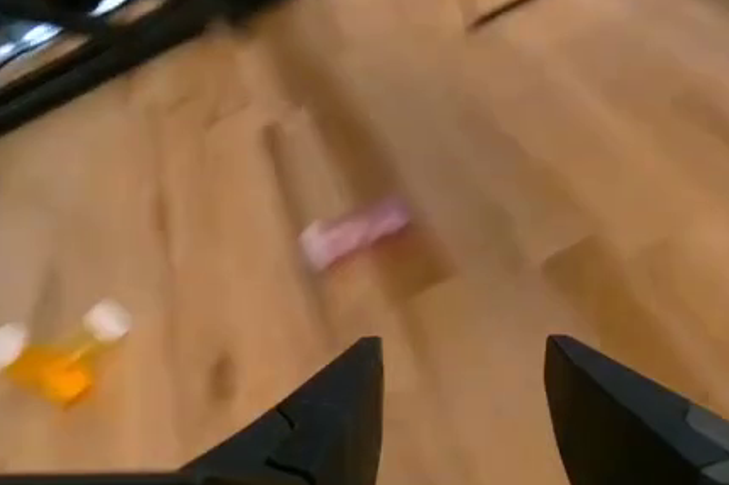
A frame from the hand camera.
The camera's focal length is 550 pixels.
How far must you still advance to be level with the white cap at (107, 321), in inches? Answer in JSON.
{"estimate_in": 9.0}

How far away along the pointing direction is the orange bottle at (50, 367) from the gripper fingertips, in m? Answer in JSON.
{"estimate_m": 0.195}

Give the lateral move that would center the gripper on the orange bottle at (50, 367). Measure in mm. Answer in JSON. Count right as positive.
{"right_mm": -239}

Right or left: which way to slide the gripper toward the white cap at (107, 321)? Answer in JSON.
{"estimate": "left"}

